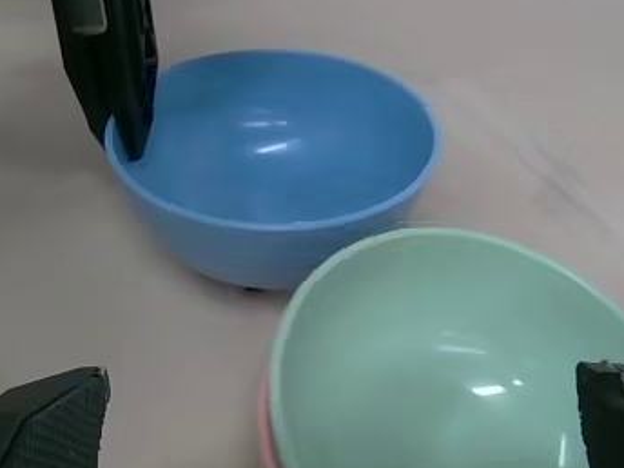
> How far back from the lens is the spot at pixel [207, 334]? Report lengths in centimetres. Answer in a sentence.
Relative to the camera, the spot at pixel [207, 334] sits at a depth of 28.0 cm.
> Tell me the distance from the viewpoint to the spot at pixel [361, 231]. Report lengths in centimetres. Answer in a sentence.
The camera sees the spot at pixel [361, 231] at a depth of 26.8 cm.
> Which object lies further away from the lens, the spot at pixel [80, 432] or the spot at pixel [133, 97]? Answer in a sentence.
For the spot at pixel [80, 432] versus the spot at pixel [133, 97], the deeper object is the spot at pixel [133, 97].
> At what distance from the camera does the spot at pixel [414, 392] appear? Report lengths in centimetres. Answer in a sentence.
Looking through the camera, the spot at pixel [414, 392] is about 26.8 cm away.
